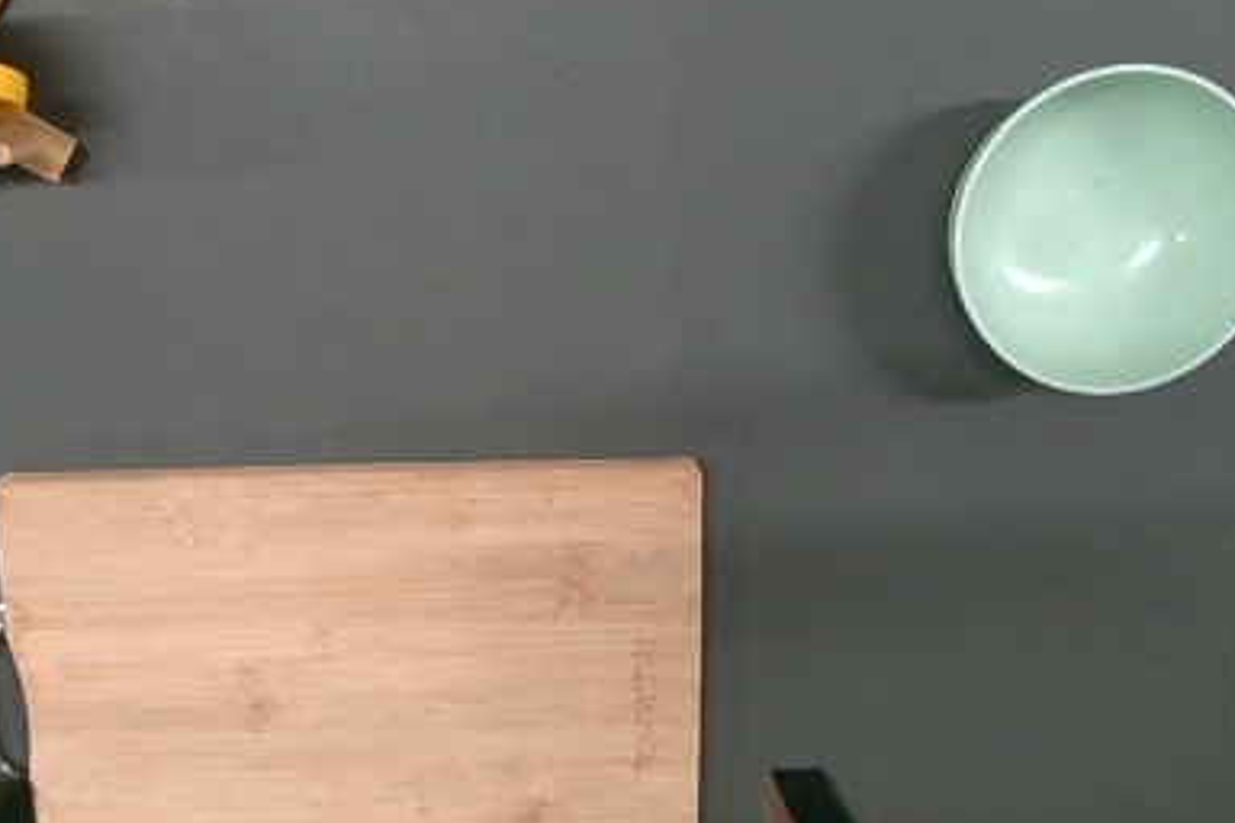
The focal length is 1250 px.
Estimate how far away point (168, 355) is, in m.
0.574
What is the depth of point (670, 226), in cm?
55.8
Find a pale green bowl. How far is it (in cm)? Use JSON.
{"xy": [1114, 226], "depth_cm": 54.3}
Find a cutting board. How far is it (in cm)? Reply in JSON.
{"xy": [336, 692], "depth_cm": 59.6}
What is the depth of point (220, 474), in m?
0.575
